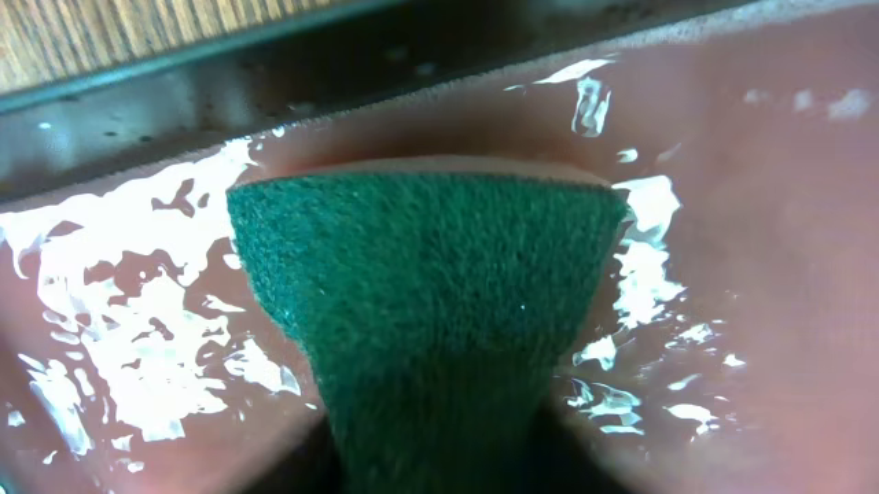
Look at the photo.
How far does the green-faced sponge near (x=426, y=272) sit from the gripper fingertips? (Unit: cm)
Roughly 4.6 centimeters.

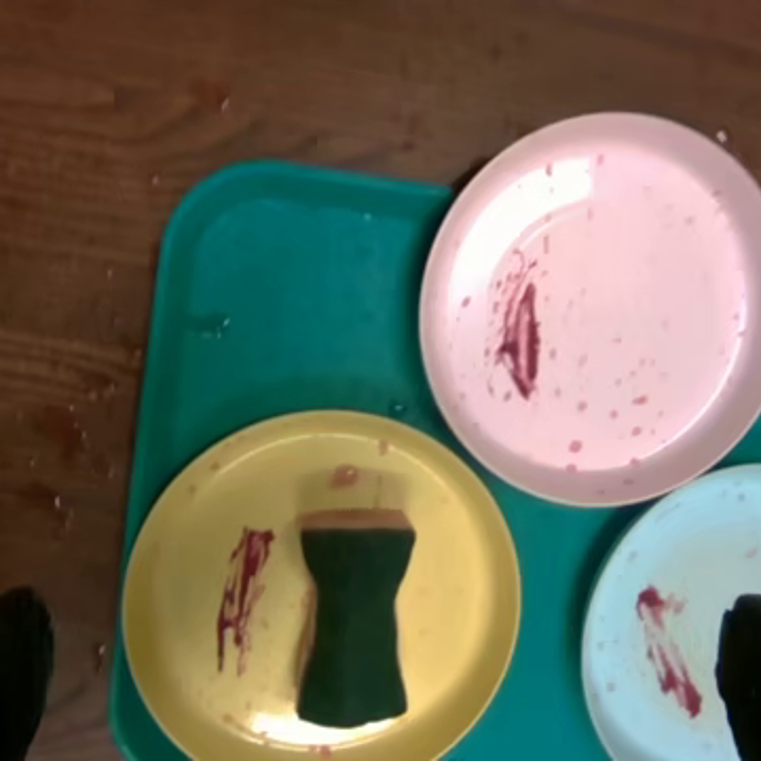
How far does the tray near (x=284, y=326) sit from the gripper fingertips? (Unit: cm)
Roughly 24.9 centimeters.

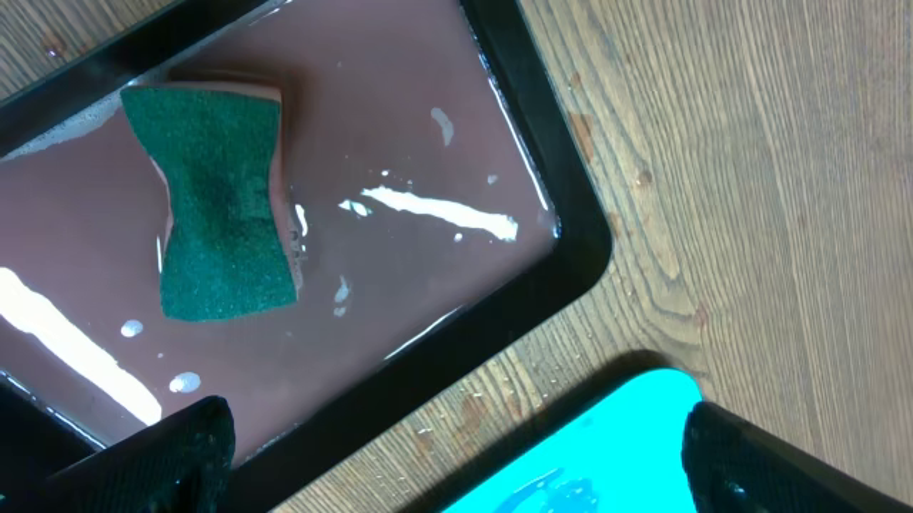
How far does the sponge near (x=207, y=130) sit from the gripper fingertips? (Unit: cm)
Roughly 14.0 centimeters.

